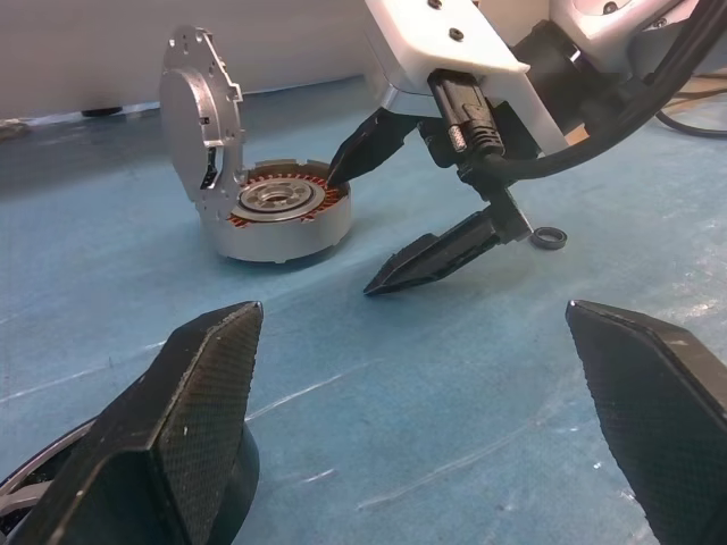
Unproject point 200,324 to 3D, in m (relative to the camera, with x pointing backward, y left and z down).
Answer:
(-0.083, 0.031, 0.009)

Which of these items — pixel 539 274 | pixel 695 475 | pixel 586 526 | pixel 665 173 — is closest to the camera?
pixel 695 475

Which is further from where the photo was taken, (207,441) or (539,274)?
(539,274)

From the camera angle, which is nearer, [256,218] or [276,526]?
[276,526]

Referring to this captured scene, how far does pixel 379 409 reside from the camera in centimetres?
17.9

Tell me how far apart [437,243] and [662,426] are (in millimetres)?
158

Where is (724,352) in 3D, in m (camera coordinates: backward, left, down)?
(-0.197, -0.162, 0.033)

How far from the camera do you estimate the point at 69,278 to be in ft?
0.875

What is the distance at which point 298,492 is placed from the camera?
152 millimetres

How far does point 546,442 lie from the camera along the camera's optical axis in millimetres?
164

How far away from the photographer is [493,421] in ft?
0.565

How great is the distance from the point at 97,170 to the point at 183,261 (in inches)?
8.56

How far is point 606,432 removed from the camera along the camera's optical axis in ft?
0.278

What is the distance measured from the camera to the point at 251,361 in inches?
3.82

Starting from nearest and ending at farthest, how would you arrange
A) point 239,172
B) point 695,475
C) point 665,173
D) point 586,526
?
point 695,475, point 586,526, point 239,172, point 665,173

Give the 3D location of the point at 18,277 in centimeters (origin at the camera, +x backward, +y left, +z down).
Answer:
(-27.0, 21.4, -0.1)

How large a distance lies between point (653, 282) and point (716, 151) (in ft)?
0.816

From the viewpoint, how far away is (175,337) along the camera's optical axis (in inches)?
3.10

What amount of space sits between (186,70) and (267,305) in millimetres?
129

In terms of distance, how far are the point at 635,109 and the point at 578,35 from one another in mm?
60

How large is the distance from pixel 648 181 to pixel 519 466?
29.3 cm

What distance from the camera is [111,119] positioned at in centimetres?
55.5
